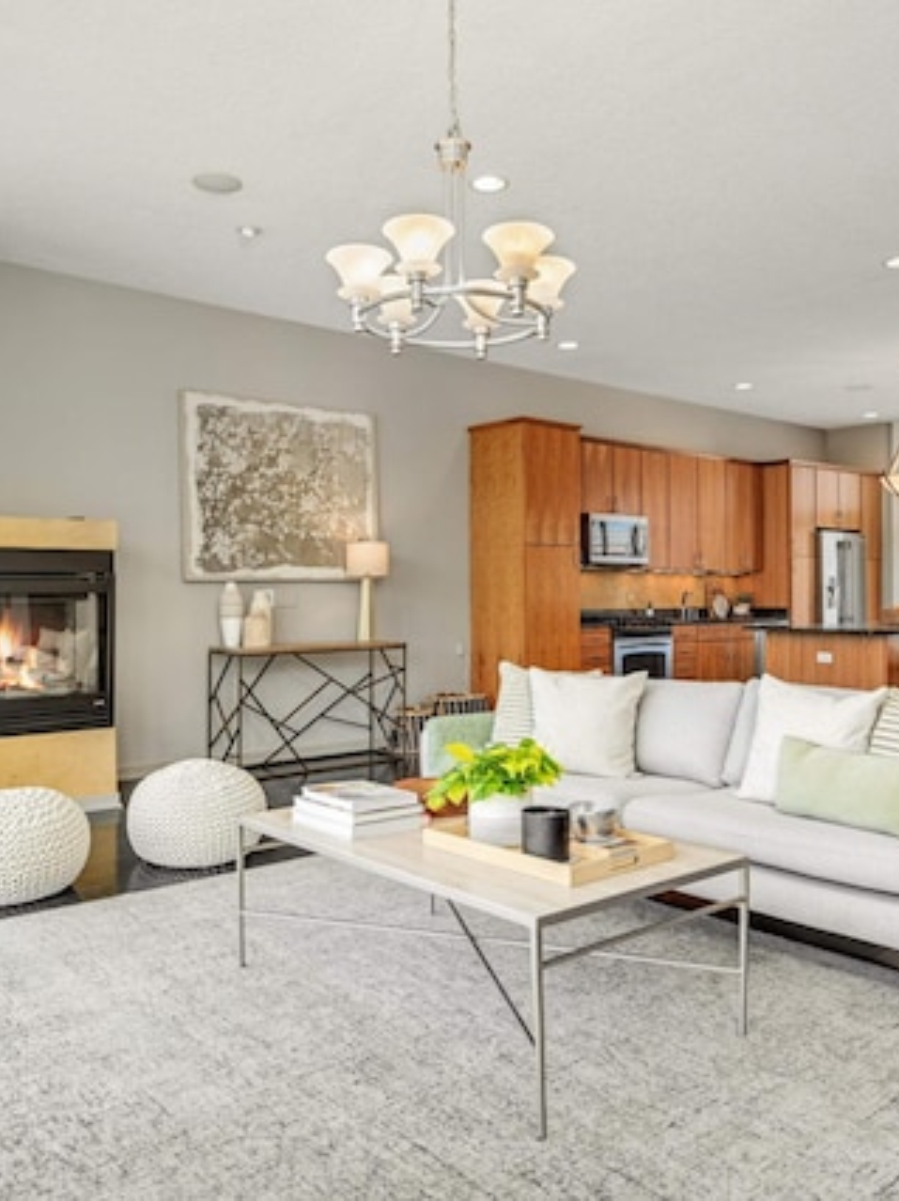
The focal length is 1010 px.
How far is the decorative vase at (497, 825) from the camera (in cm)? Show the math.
Opposite edges: (467, 822), (521, 822)
Actual span ≈ 14.6 cm
Span in the image = 521 - 467 = 54 px
Distance from the camera = focal length * actual span / span in the image = 1010 * 14.6 / 54 = 273.1 cm
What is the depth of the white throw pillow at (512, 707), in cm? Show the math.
Opposite edges: (518, 665), (511, 743)
Actual span ≈ 34.7 cm
Span in the image = sqrt((518 - 511)^2 + (743 - 665)^2) = 78 px
Distance from the camera = focal length * actual span / span in the image = 1010 * 34.7 / 78 = 449.3 cm
